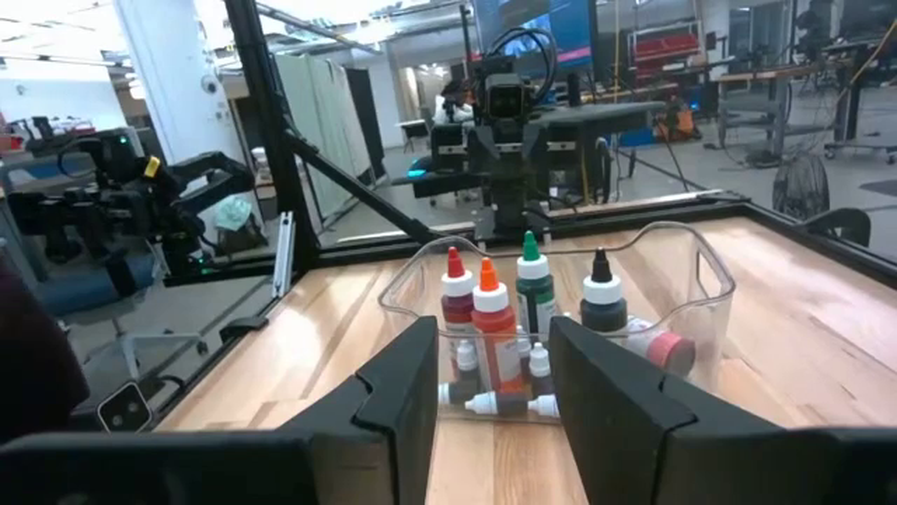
Looking down the gripper's axis, the fingertips are behind the red cap at (456, 265) by 10in.
From the end effector fingertips to the white cap at (543, 406) it is 11in.
